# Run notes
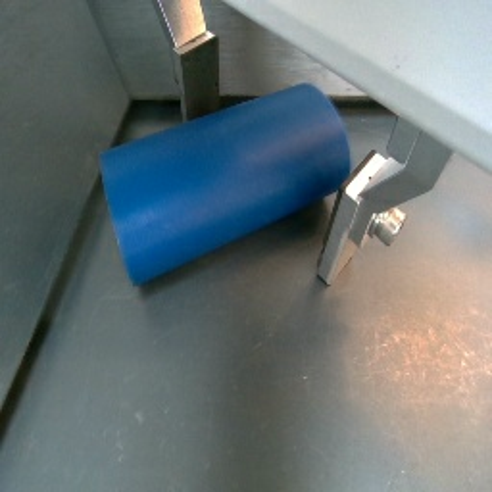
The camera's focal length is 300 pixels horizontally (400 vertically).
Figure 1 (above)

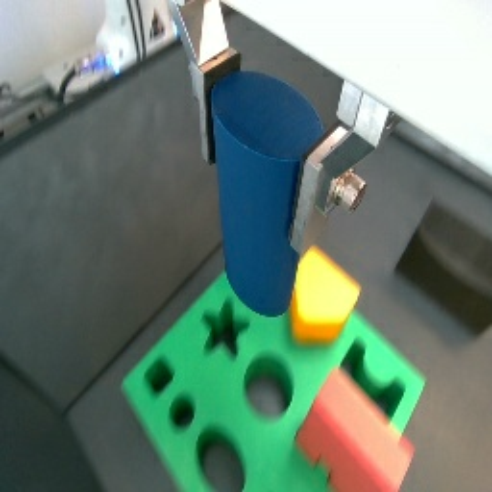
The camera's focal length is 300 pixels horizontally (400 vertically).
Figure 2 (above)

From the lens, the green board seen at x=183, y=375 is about 0.322 m away.
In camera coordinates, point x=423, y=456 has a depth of 0.330 m.
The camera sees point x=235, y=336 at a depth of 0.383 m.
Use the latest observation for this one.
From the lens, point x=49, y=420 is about 0.319 m away.
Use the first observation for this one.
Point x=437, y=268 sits 0.132 m from the camera.
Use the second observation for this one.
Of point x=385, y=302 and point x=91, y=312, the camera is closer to point x=91, y=312.
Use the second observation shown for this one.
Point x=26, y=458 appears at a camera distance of 0.262 m.
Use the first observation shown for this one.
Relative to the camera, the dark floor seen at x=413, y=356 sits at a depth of 0.112 m.
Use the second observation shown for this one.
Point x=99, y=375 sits 0.371 m from the camera.
